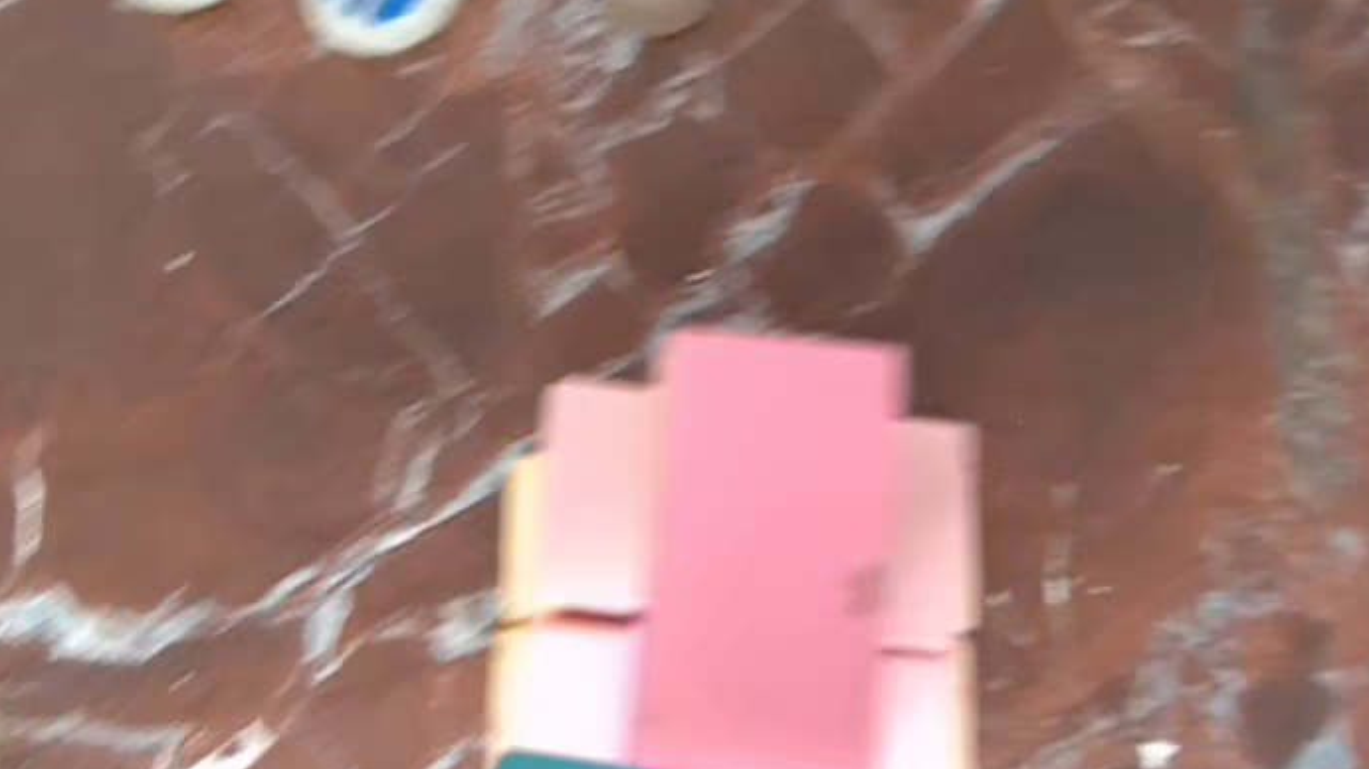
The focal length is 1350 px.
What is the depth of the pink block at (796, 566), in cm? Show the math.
Real size ≈ 2.8 cm
Endpoints: (654, 555), (887, 574)
Size in pixels = √((887 - 654)² + (574 - 555)²) = 234 px
Distance = focal length · real size / size in pixels = 1350 · 2.8 / 234 = 16.2 cm
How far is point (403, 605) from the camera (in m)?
0.232
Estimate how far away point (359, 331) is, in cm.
24.1
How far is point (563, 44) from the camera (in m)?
0.251
